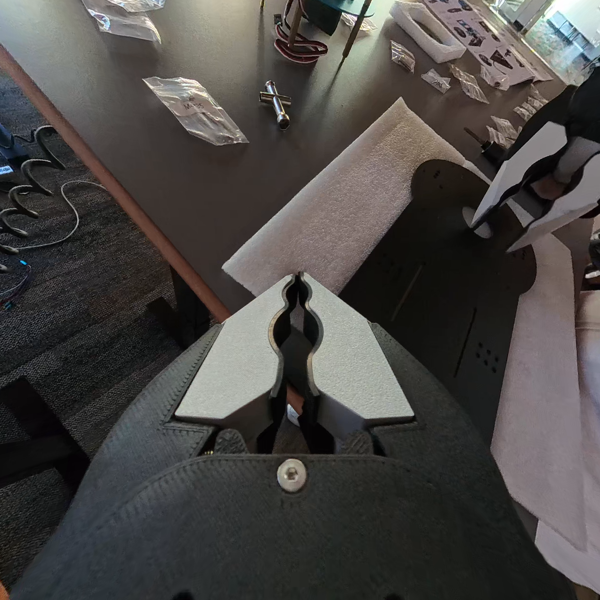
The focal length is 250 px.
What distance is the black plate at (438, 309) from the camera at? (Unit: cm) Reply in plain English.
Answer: The black plate at (438, 309) lies at roughly 18.5 centimeters from the camera.
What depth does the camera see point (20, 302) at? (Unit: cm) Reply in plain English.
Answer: Seen from the camera, point (20, 302) lies at a depth of 93.4 centimeters.
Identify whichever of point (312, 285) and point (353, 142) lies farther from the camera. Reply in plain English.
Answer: Between point (312, 285) and point (353, 142), the one lying at greater depth is point (353, 142).
